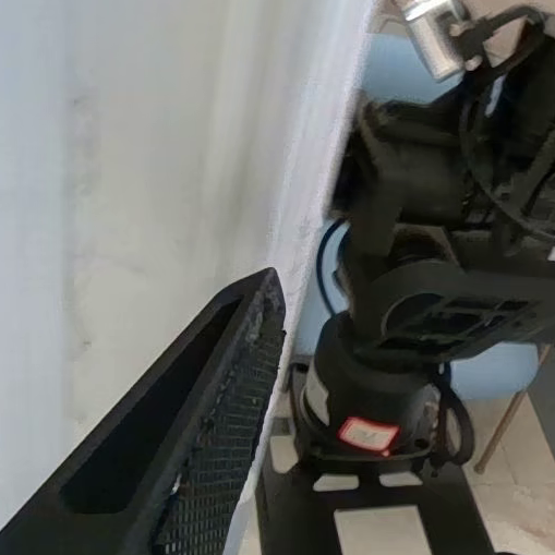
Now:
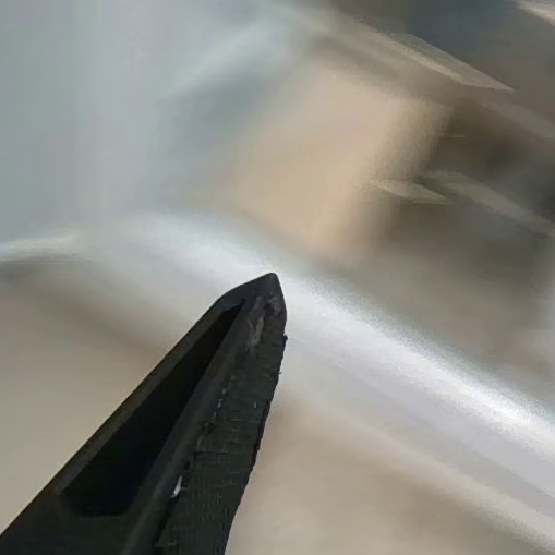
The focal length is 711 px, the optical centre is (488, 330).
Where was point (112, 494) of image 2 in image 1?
on the gripper
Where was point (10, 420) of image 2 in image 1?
out of view
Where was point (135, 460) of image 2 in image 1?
on the gripper
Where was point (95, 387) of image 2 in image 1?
out of view
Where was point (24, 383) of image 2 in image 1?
out of view
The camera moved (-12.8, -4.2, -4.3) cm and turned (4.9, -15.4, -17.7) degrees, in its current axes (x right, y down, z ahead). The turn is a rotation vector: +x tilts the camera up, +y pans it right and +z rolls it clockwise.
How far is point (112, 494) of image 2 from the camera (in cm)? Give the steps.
Same point in image 1: it moves with the camera, so can't triangulate
Estimated depth ≈ 8.0 cm
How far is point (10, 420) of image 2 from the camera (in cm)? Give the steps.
Same point in image 1: out of view, so can't triangulate
Estimated depth ≈ 34.6 cm
